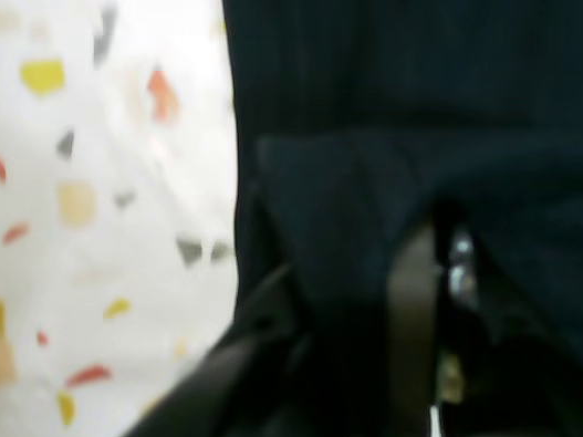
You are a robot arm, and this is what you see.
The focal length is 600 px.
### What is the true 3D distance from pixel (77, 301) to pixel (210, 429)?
12.1 cm.

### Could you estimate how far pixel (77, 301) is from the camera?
17.8 cm.

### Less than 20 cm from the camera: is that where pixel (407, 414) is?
Yes.

